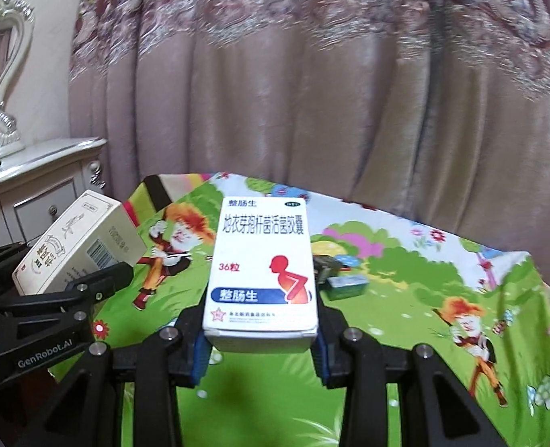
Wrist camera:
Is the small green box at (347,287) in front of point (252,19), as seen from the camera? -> Yes
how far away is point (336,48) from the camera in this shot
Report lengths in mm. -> Approximately 420 mm.
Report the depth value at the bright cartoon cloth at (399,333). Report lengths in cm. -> About 32.3 cm from the camera.
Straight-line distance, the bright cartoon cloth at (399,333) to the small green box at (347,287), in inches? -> About 4.7 in, straight-line.
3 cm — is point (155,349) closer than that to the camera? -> No
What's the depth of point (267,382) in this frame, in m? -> Around 0.248 m.
